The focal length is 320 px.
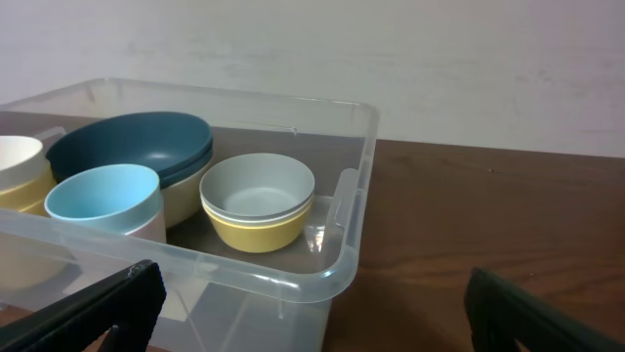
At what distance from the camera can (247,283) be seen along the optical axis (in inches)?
5.63

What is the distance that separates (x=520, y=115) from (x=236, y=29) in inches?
19.25

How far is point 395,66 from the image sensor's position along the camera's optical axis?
510 millimetres

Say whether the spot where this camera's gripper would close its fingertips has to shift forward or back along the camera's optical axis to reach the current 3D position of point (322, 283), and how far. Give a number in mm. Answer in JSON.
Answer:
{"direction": "forward", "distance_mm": 45}

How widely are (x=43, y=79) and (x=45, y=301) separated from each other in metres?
0.580

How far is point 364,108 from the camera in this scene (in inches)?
13.97

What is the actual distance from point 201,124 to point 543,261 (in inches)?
16.04

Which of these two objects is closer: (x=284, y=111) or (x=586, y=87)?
(x=284, y=111)

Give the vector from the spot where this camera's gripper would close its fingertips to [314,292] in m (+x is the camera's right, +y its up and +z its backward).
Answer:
(0.003, -0.017, -0.044)

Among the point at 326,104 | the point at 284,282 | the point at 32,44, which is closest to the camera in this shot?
the point at 284,282

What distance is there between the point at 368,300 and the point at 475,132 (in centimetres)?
39.3

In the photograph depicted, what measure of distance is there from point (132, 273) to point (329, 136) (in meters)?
0.310

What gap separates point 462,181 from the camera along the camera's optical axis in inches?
18.64

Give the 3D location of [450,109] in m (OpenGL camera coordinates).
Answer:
(0.237, 0.110, -0.531)

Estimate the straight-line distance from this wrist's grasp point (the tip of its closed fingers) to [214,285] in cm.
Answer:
9.9

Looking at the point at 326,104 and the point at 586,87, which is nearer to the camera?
the point at 326,104

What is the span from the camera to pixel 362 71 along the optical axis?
523mm

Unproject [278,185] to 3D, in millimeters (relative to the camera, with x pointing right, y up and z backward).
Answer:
(-38, -13, -387)

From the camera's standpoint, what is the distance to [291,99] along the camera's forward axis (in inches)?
14.32

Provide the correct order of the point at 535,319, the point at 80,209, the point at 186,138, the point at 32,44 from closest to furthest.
the point at 535,319 → the point at 80,209 → the point at 186,138 → the point at 32,44

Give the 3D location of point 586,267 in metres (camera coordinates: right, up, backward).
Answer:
(0.291, -0.097, -0.329)

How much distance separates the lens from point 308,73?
1.769 ft

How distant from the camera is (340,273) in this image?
14.5 centimetres

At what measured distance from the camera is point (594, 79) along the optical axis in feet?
1.560

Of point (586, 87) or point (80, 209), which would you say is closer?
point (80, 209)

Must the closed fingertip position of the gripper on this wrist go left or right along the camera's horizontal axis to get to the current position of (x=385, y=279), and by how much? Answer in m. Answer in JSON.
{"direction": "right", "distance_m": 0.075}

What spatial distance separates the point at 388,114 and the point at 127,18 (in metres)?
0.482
